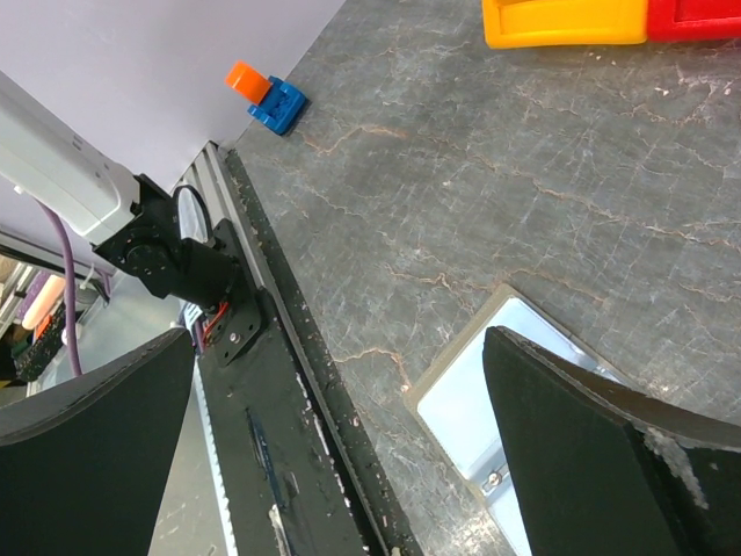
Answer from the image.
### Report the depth value at the yellow bin at <527, 22>. Answer in millimeters. Format: JSON
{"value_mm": 344}

### Say whether the yellow bin at <527, 22> is left of the gripper. Format: JSON
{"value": false}

